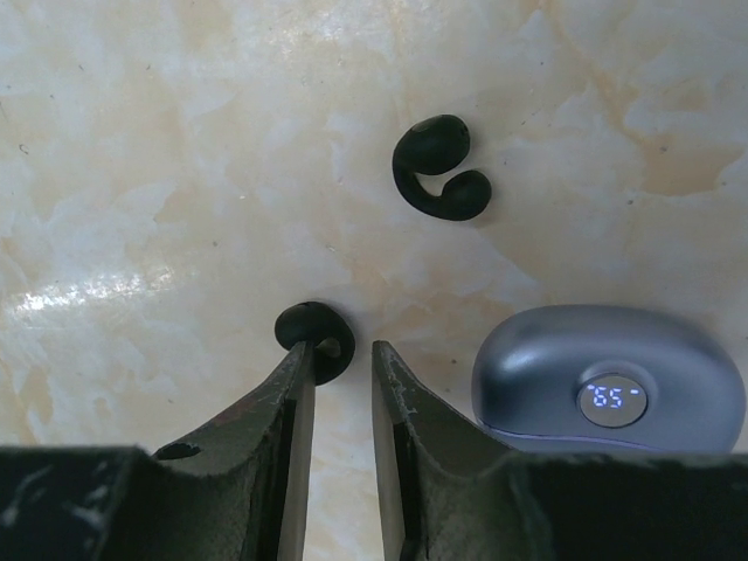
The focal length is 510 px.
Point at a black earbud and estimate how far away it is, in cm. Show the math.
Location: (434, 145)
Endpoints: (418, 124), (458, 220)
Apparent span = sqrt((458 - 418)^2 + (220 - 124)^2) = 104 px
Actual span ≈ 2.6 cm
Distance = focal length * actual span / apparent span = 510 * 2.6 / 104 = 12.8 cm
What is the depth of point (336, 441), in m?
0.178
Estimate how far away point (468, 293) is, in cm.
14.4
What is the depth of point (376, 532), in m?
0.192
